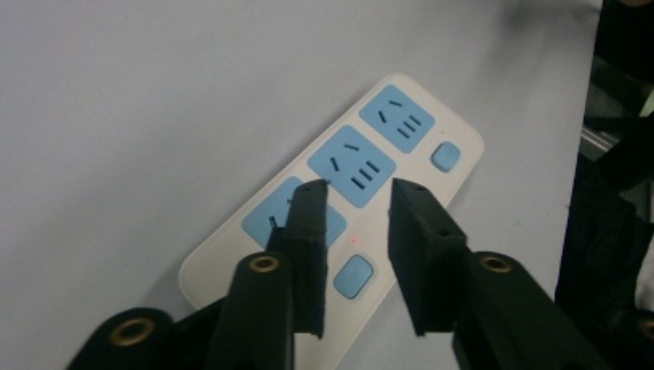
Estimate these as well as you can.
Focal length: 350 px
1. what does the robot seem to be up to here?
it seems to be reaching its gripper toward the power strip, maybe to press a button or grab it.
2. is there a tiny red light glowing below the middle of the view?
yes, there is
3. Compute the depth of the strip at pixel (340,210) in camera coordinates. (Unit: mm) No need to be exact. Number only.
159
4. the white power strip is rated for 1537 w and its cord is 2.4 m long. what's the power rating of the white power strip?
1537 w
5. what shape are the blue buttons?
rounded squares
